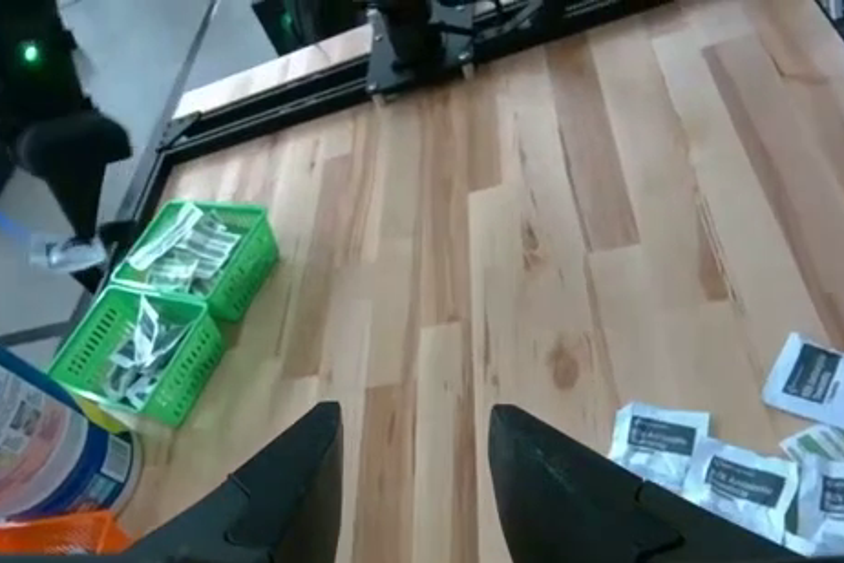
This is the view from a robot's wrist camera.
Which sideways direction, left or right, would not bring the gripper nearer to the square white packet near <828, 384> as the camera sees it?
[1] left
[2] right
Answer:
1
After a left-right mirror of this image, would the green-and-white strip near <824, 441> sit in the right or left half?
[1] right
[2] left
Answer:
2
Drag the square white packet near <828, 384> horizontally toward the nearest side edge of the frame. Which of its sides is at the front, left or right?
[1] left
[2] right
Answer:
2
